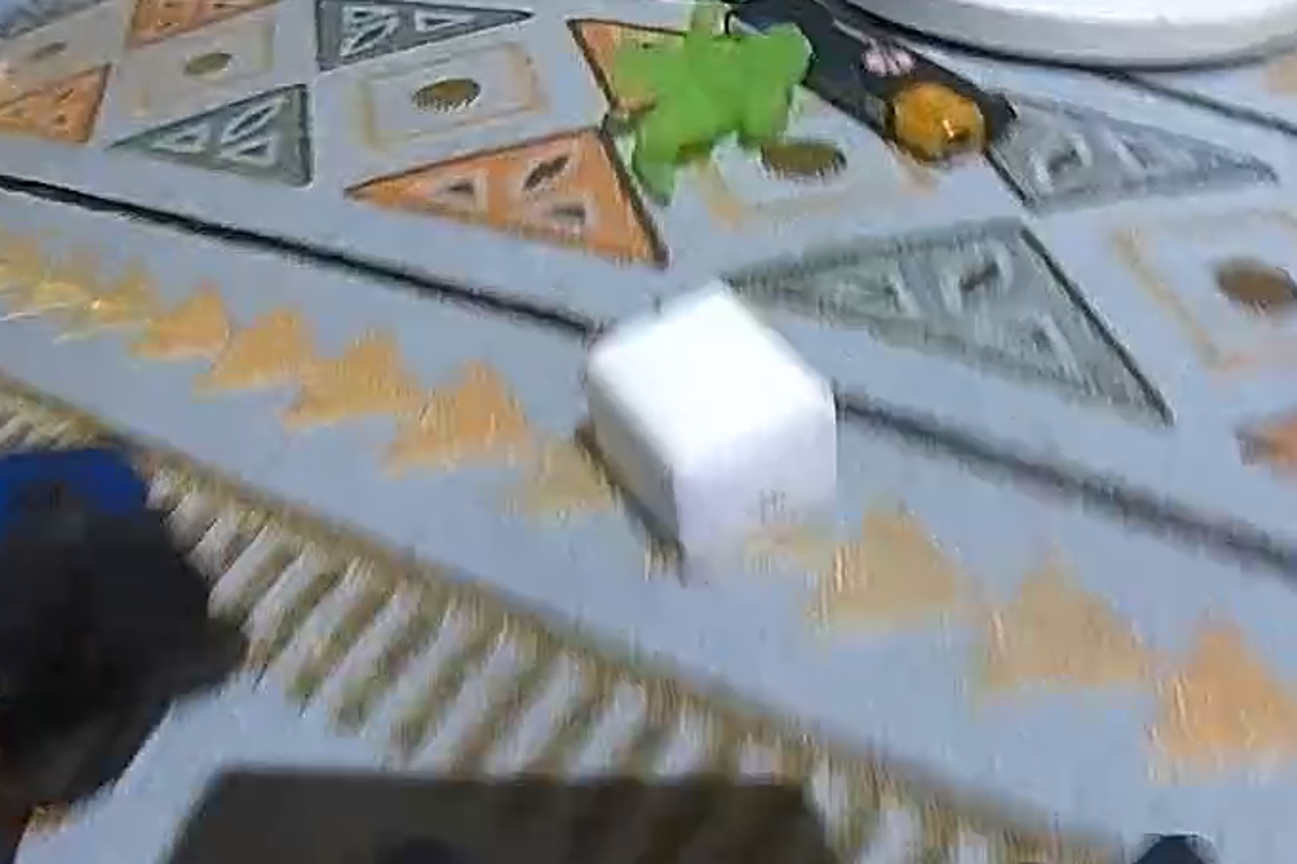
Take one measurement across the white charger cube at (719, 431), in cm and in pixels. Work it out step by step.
True size ≈ 3.8 cm
Endpoints: (644, 312), (778, 525)
Apparent size = sqrt((778 - 644)^2 + (525 - 312)^2) = 252 px
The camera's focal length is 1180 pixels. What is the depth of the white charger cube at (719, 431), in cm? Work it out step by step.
Depth = focal length * true size / apparent size = 1180 * 3.8 / 252 = 17.8 cm
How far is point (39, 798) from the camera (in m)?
0.158
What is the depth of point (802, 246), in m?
0.225
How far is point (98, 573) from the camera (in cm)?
13.2
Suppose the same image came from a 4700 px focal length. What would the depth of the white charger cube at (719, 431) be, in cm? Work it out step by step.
Depth = focal length * true size / apparent size = 4700 * 3.8 / 252 = 70.9 cm
